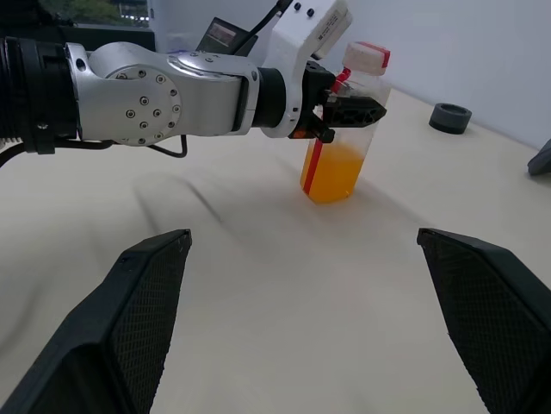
* **3D dist the orange drink at pixel x=331, y=173 to the bottle at pixel x=342, y=134 (metres):** 0.045
* **closer one (the spot at x=53, y=58, the orange drink at pixel x=331, y=173):** spot at x=53, y=58
* **closer: the spot at x=352, y=136 or the spot at x=321, y=90:** spot at x=321, y=90
